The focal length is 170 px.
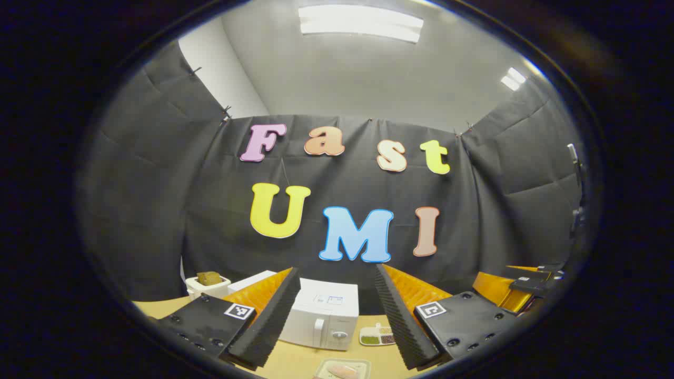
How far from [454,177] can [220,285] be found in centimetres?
152.6

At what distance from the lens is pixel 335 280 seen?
2.470 ft

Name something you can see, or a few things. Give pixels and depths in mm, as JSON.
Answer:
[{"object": "white microwave oven", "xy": [324, 318], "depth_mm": 352}]

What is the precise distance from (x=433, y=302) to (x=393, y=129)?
4.218 ft

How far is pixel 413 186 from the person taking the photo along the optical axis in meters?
0.94

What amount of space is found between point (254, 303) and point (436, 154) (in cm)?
129.1

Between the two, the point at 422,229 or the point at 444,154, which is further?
the point at 444,154

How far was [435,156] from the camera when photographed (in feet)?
3.37

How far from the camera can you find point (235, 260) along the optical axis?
29.15 inches

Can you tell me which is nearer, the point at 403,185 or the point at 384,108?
the point at 403,185

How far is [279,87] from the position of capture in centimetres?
223.9

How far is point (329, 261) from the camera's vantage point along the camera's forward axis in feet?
2.60

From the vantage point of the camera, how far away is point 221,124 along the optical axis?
1.09 meters

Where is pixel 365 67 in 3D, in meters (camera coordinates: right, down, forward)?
(0.404, -2.021, 1.741)

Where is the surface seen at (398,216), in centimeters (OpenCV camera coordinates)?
(33.4, 15.0, 87.1)

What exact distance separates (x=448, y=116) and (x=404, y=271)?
289.8 centimetres

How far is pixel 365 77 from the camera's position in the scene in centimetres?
191.8

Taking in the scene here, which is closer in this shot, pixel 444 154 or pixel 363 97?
pixel 444 154
